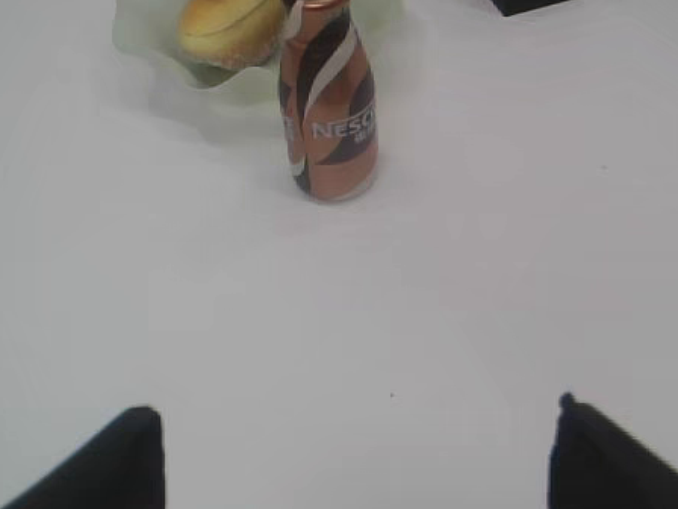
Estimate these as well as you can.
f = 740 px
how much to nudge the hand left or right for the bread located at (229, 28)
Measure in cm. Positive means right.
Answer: -8.4
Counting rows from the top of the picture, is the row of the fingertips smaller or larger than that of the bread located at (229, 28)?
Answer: larger
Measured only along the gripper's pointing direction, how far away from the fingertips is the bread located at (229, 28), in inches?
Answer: 17.3
